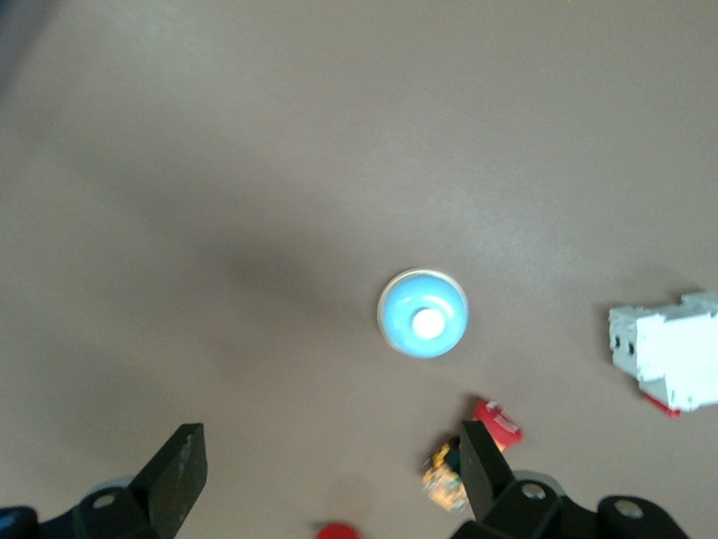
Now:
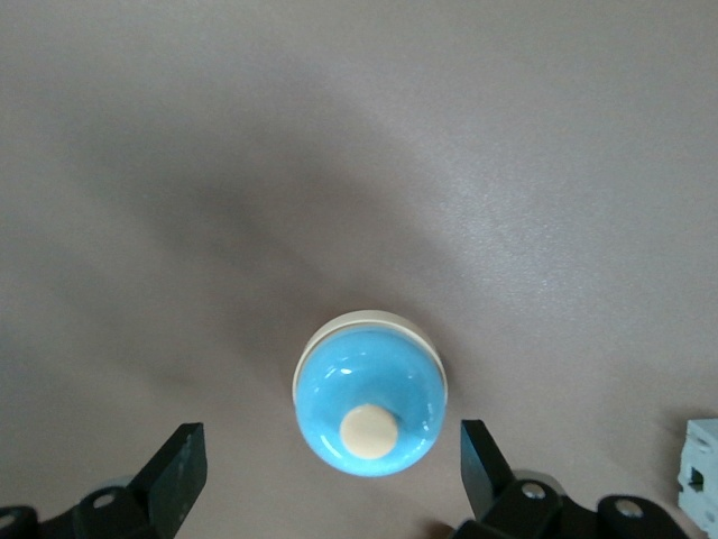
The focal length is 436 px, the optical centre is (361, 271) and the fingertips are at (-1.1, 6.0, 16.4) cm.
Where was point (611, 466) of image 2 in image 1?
[569, 344]
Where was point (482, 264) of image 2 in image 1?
[477, 233]
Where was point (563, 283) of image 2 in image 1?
[523, 238]
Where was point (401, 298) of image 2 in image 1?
[433, 259]
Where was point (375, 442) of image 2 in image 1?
[431, 327]
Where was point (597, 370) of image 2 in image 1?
[551, 286]
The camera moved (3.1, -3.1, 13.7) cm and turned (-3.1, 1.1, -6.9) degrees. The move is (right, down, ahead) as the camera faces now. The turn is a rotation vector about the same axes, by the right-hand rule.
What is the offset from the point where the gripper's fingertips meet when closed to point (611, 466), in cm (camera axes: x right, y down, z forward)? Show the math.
Same point in image 1: (569, 344)
Lens distortion: small
Corrected for the turn = (569, 344) rotated by (3.1, -1.1, 6.9) degrees = (548, 343)
Shift in y = 343 - 466 = -123 px
Pixels from centre = 343 - 271 = 72 px
Depth = (focal length · move down - pixels from centre · move ahead) / shift = (436 · (-3.1) - 72 · 13.7) / (-123) = (-1351.6 - 986.4) / (-123) = -2338 / (-123) = 19.0 cm
Right of the camera ≈ 11.1 cm
Down from the camera ≈ 8.6 cm
From the fingertips = (right, down, depth) - fingertips = (11.1, 8.6, 19.0) - (-1.1, 6.0, 16.4) = (12.2, 2.6, 2.6) cm
Would the fingertips close on that exact spot? no
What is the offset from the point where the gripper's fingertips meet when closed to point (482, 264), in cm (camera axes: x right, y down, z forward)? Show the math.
Same point in image 1: (477, 233)
Lens distortion: small
Corrected for the turn = (477, 233) rotated by (3.1, -1.1, 6.9) degrees = (474, 223)
Shift in y = 223 - 264 = -41 px
Pixels from centre = 223 - 271 = -48 px
Depth = (focal length · move down - pixels from centre · move ahead) / shift = (436 · (-3.1) - (-48) · 13.7) / (-41) = (-1351.6 - (-657.6)) / (-41) = -694 / (-41) = 16.9 cm
Right of the camera = (x - centre x) · depth / focal length = (482 - 361) · 16.9 / 436 = 4.7 cm
Down from the camera = (y - centre y) · depth / focal length = (264 - 271) · 16.9 / 436 = -0.3 cm
From the fingertips = (right, down, depth) - fingertips = (4.7, -0.3, 16.9) - (-1.1, 6.0, 16.4) = (5.8, -6.3, 0.5) cm
Would the fingertips close on that exact spot? no
